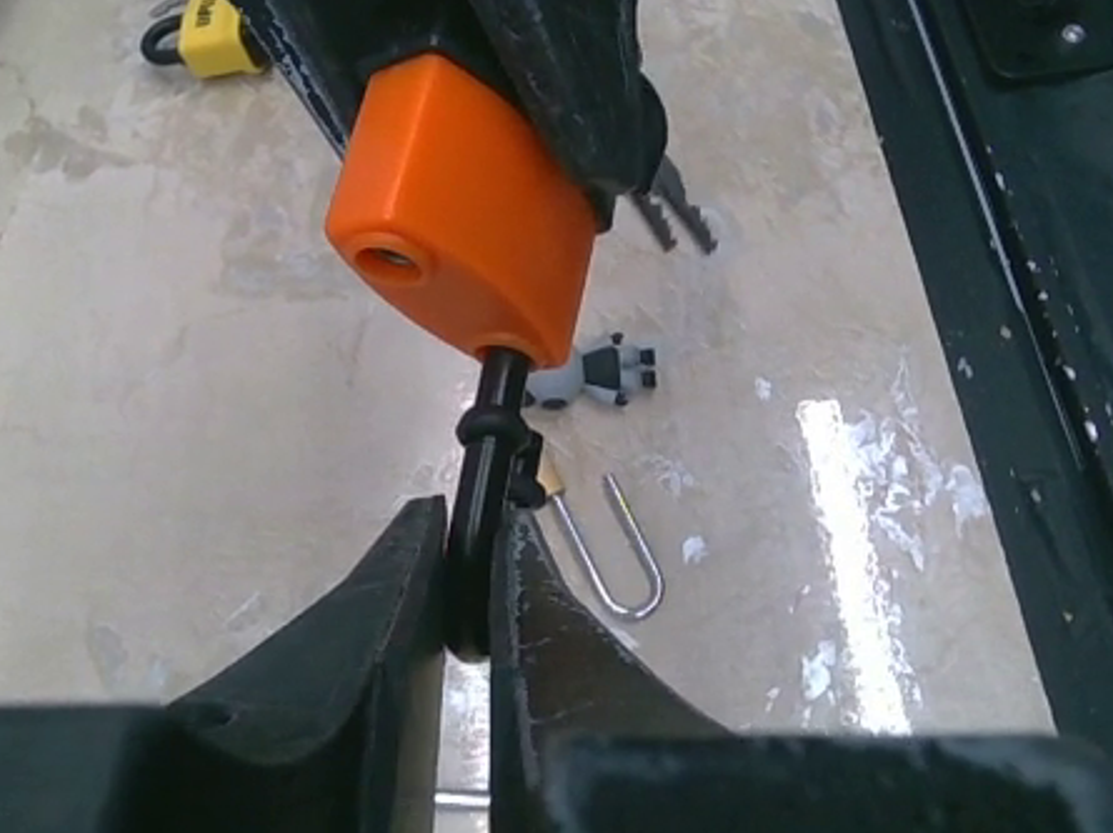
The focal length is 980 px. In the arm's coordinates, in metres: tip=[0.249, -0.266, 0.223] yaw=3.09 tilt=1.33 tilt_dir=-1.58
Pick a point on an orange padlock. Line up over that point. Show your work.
Orange padlock: pixel (456, 216)
Spot straight below the gripper: (472, 534)
Gap right in the image ≈ 0.007 m
Gap up in the image ≈ 0.027 m
Image right, in the arm's axes = (cos(yaw), sin(yaw)) = (cos(3.09), sin(3.09)) = (-0.999, 0.052)
Image up, in the arm's axes = (-sin(yaw), cos(yaw)) = (-0.052, -0.999)
Move = gap right × image right + gap up × image up = 0.007 × (-0.999, 0.052) + 0.027 × (-0.052, -0.999) = (-0.008, -0.027) m
New position = tip + move = (0.249, -0.266) + (-0.008, -0.027) = (0.241, -0.293) m
Length of the move = √((-0.008)² + (-0.027)²) = 0.028 m
Lined up already (within 0.02 m)? 0.028 ≥ 0.02, so no
